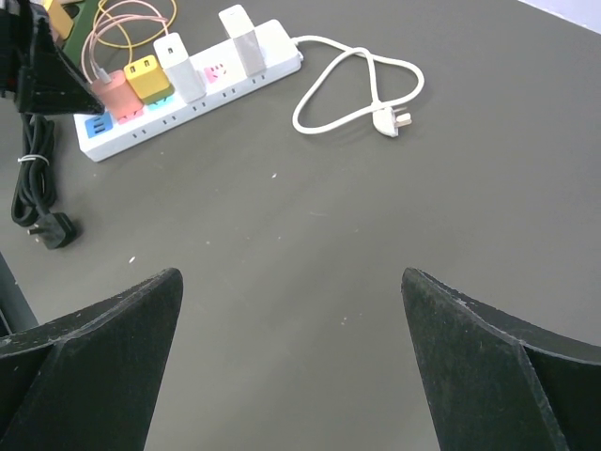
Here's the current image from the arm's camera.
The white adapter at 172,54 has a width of 3.1 centimeters.
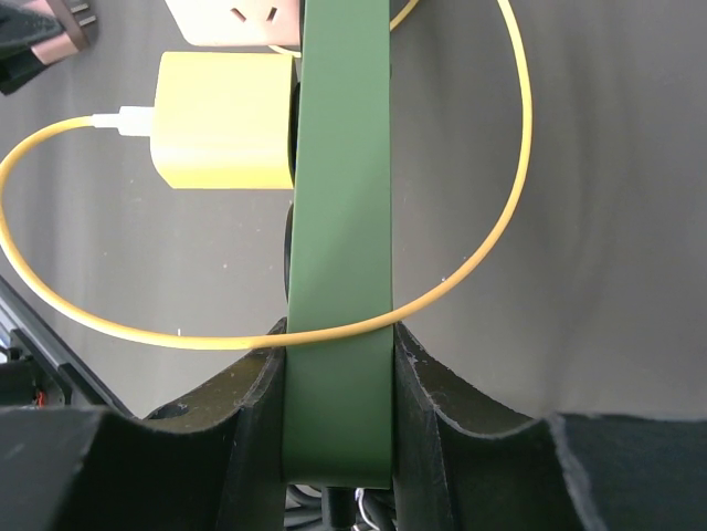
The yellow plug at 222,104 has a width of 4.4 centimeters.
